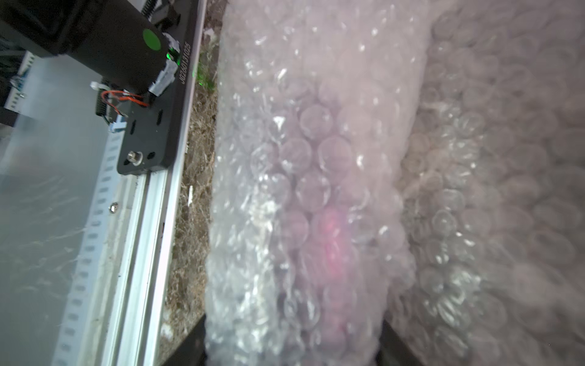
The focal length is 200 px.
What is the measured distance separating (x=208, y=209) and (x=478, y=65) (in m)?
0.18

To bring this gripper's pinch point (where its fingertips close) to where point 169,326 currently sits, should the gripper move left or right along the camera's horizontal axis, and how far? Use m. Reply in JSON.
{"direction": "left", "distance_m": 0.085}

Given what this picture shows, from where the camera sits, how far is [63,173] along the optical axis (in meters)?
0.26

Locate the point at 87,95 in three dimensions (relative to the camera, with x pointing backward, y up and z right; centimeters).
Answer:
(-29.3, 11.9, -29.1)

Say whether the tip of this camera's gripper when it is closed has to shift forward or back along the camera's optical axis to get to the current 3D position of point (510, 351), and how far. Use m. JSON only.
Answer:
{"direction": "back", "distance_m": 0.020}

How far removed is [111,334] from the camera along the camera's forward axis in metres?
0.16

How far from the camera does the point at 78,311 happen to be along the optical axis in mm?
183

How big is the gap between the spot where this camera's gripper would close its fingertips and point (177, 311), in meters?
0.10

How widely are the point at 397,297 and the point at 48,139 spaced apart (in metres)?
0.49

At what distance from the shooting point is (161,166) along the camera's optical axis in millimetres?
178

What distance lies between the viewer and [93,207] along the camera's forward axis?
213mm

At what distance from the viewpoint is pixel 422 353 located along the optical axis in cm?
6.1

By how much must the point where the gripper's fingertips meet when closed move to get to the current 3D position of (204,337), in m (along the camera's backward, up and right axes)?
(0.027, 0.003, -0.029)

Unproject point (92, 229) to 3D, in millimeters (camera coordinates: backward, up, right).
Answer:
(-205, -43, -199)

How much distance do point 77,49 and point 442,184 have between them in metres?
0.26

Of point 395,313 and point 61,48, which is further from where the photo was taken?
point 61,48

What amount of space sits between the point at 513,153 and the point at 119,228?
27.6cm

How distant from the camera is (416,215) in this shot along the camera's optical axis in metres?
0.10

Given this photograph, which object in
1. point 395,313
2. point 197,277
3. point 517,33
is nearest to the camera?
point 395,313

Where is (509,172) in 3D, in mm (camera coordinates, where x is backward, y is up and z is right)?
(-87, 5, 93)

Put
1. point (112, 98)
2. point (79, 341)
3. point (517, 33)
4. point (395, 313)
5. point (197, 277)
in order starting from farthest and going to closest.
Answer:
point (112, 98) → point (79, 341) → point (197, 277) → point (517, 33) → point (395, 313)

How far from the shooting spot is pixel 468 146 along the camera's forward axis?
9.5cm

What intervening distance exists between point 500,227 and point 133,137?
0.896 feet

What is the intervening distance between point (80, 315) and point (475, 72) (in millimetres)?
329

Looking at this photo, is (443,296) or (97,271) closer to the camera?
(443,296)

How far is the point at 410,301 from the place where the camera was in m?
0.09

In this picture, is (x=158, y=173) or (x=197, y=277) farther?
(x=158, y=173)
